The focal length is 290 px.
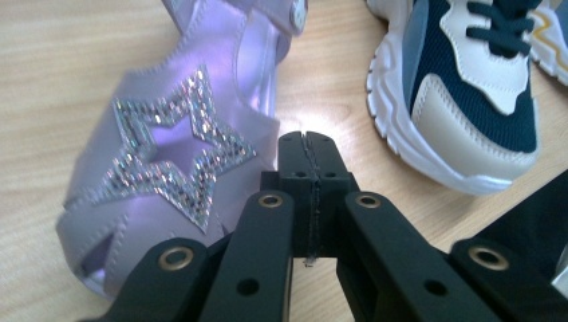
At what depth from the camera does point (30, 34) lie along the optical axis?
0.455 ft

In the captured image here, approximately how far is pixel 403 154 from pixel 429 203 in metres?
0.03

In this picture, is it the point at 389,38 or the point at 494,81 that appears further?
the point at 389,38

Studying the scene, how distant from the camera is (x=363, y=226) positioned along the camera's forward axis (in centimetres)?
6.7

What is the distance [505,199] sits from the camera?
189 millimetres

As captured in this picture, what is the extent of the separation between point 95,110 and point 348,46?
16.1cm

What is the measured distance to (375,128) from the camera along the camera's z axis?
0.595 ft

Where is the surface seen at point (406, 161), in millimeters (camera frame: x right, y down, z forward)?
(70, 1, 163)

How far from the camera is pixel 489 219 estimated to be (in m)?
0.18

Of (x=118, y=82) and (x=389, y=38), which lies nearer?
(x=118, y=82)

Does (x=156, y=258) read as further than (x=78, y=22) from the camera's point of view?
No

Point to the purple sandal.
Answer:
(166, 154)

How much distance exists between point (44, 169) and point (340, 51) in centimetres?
17.8

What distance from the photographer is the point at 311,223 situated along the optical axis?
85mm

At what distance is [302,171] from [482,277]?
0.164ft

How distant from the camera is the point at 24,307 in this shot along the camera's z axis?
0.327 feet

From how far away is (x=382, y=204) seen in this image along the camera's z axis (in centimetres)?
7.6

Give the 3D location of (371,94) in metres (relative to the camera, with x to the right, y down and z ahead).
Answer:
(0.057, -0.042, 0.185)
